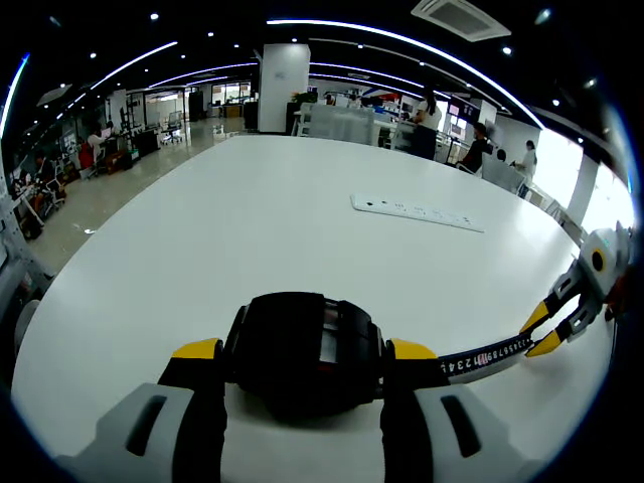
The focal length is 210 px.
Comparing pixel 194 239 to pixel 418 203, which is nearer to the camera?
pixel 194 239

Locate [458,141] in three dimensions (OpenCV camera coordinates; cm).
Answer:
(236.9, -171.8, 252.7)

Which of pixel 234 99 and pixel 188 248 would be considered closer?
pixel 188 248

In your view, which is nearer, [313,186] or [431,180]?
[313,186]

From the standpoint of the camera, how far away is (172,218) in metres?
0.275

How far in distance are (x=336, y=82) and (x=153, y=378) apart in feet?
22.835

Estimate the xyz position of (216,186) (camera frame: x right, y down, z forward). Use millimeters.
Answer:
(-185, -117, 369)

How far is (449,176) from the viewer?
2.177 ft

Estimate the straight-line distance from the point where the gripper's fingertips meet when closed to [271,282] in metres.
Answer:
0.103

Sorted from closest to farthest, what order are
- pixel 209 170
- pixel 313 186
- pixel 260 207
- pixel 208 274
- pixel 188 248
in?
pixel 208 274, pixel 188 248, pixel 260 207, pixel 313 186, pixel 209 170

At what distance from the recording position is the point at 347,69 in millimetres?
4587

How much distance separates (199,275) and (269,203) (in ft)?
0.553

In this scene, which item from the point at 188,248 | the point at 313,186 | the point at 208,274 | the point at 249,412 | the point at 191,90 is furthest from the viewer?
the point at 191,90

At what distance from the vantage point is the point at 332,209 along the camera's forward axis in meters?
0.329

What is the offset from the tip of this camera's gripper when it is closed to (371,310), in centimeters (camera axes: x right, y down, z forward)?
(5.2, 0.1, 7.3)

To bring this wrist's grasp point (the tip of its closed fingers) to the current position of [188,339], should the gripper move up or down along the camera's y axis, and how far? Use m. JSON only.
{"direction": "down", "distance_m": 0.019}

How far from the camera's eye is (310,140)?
775 mm

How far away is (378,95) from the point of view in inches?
193.79

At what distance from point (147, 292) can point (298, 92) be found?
548.0 cm

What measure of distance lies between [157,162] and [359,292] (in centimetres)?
413.8

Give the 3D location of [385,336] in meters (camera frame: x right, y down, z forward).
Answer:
(0.064, 0.079, 0.167)

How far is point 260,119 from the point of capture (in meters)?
4.528

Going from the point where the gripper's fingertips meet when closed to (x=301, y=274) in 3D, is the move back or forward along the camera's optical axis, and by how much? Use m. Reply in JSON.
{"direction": "forward", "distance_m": 0.102}

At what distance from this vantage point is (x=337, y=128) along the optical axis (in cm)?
132.1

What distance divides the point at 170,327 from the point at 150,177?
3.224m

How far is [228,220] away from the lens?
0.280m

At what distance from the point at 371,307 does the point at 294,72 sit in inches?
222.45
